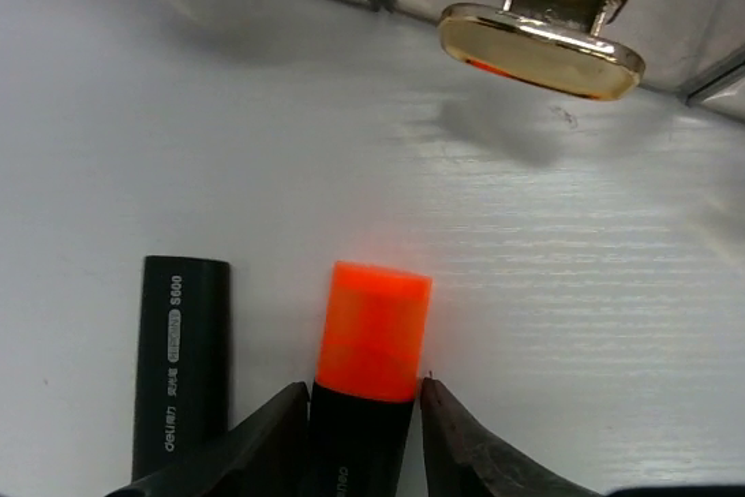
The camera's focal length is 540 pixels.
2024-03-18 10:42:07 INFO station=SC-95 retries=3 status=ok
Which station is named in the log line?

The station named in the log line is SC-95.

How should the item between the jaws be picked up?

Gently, gripped by its sides

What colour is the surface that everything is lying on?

Light grey

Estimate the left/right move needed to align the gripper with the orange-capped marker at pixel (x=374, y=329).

0.3 centimetres to the right

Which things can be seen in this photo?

An orange-ended black marker between two dark gripper jaws, a black item printed with S600, and part of a shiny gold-coloured metal object.

